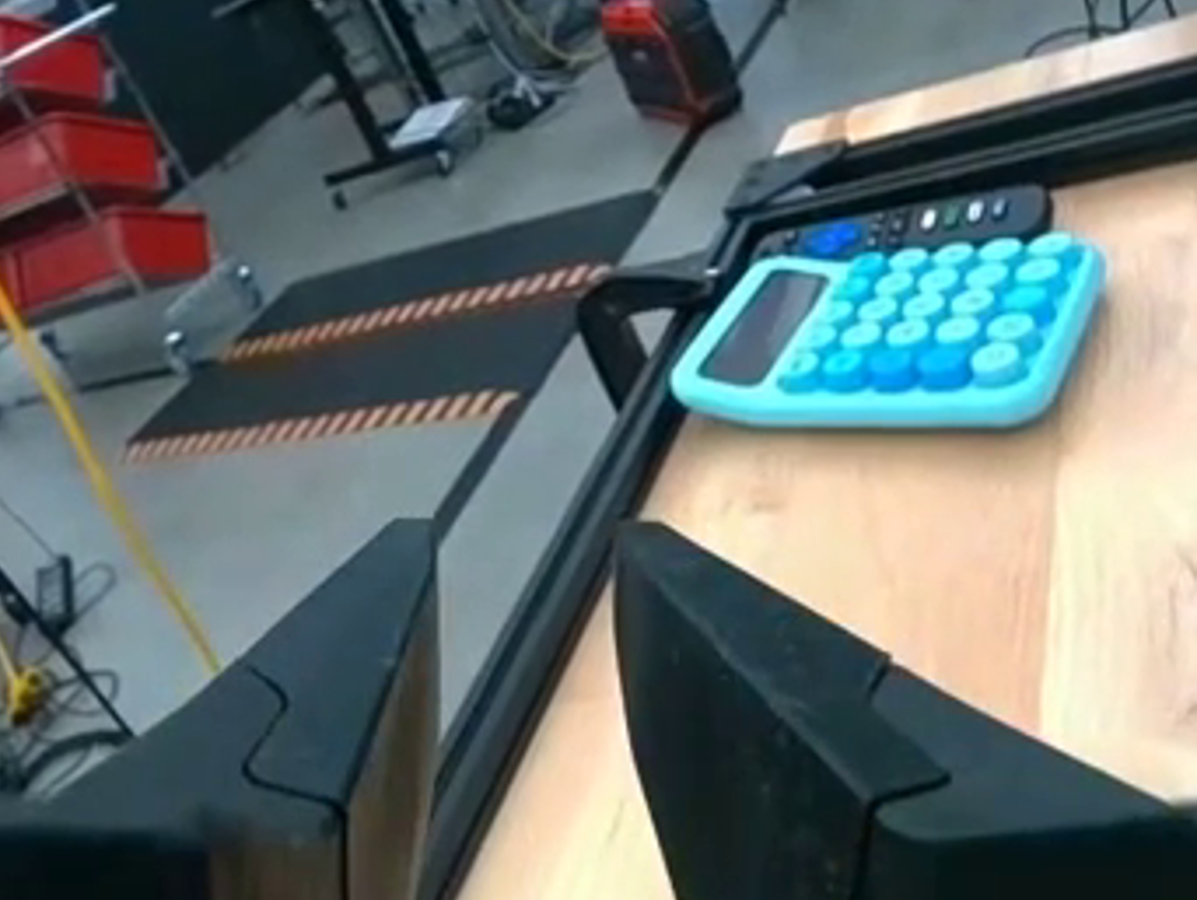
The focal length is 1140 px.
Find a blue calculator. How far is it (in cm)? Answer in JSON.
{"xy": [918, 337], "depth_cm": 43.7}
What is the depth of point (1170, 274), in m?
0.443
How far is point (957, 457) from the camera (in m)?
0.412
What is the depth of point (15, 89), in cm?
346.2
